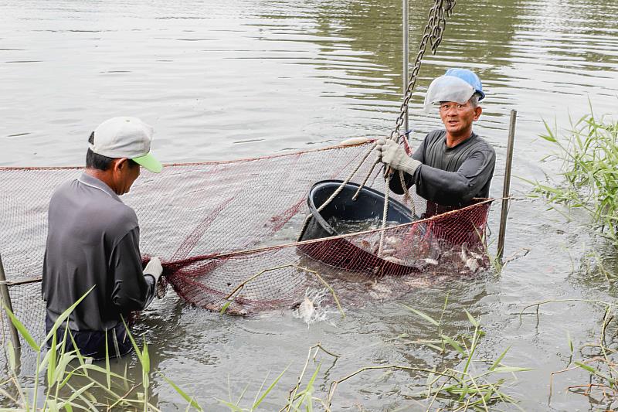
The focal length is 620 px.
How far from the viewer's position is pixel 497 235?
5391 mm

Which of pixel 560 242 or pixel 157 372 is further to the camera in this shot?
pixel 560 242

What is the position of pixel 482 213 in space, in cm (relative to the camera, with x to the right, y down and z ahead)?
(125, 6, 443)

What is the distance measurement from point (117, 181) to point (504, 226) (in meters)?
2.87

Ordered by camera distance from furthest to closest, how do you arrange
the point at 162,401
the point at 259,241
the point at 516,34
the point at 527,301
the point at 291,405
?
the point at 516,34, the point at 259,241, the point at 527,301, the point at 162,401, the point at 291,405

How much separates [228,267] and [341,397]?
44.0 inches

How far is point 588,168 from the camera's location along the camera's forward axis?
5332 millimetres

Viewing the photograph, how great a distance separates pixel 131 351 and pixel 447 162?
2.59 m

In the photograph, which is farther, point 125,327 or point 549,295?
point 549,295

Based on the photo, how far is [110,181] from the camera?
3121mm

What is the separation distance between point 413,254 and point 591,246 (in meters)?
1.92

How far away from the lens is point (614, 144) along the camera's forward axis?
504cm

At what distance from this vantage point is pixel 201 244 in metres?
4.91

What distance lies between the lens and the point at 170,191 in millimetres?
5672

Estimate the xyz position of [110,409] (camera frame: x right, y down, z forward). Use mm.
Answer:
(-968, 988, 3002)

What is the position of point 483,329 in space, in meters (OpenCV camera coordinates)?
(1.11, 0.79, 3.92)

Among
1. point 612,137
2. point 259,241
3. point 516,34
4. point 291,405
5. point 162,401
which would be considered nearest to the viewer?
point 291,405

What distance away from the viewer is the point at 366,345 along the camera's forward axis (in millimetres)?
3713

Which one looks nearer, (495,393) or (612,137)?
(495,393)

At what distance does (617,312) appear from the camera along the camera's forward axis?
4.09m

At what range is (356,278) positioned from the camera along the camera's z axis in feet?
13.5

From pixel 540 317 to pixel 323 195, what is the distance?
1809 millimetres

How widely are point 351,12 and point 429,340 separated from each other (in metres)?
14.4
